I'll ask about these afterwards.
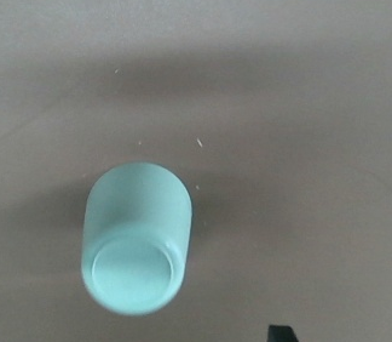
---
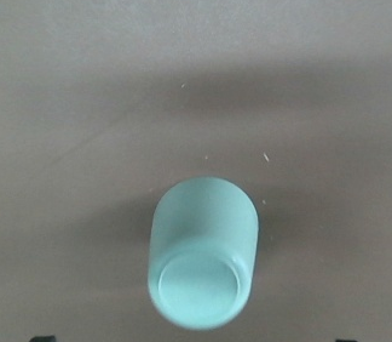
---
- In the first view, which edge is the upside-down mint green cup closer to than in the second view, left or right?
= left
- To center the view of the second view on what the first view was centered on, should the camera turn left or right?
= right
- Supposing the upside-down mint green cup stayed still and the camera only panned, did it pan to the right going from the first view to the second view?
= no
